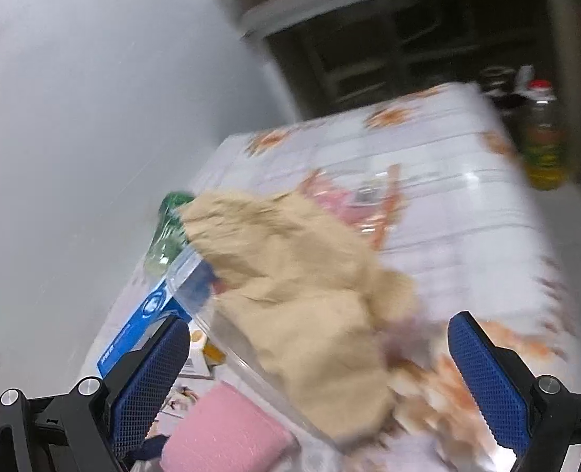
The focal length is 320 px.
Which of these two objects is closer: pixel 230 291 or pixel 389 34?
pixel 230 291

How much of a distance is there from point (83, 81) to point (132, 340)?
1.551ft

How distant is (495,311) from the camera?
0.656 ft

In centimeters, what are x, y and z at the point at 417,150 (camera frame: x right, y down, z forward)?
(16.9, -11.5, 39.9)

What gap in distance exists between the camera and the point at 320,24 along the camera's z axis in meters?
1.183

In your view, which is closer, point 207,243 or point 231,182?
point 207,243

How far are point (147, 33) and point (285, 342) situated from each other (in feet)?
2.401

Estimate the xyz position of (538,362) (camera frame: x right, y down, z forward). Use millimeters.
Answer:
(161, 86, 154)

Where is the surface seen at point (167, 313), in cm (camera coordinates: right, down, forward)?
(-11.7, 7.2, 28.4)

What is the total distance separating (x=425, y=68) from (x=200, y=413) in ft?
4.365

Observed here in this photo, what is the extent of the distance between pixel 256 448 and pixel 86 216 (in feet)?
1.472

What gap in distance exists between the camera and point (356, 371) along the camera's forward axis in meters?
0.157

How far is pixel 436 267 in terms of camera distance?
25.6 cm

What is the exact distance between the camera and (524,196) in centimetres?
26.7

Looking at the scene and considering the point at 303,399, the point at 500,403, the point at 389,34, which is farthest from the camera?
the point at 389,34

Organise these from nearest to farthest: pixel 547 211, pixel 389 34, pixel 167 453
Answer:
1. pixel 167 453
2. pixel 547 211
3. pixel 389 34

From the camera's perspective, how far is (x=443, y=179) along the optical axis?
33.3 cm

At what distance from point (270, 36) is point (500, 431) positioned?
4.095ft

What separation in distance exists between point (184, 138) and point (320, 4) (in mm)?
597

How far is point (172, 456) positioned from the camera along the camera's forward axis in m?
0.193

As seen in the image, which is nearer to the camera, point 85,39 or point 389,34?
point 85,39

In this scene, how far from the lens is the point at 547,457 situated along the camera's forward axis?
1.42 inches

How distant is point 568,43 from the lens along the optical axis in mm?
482
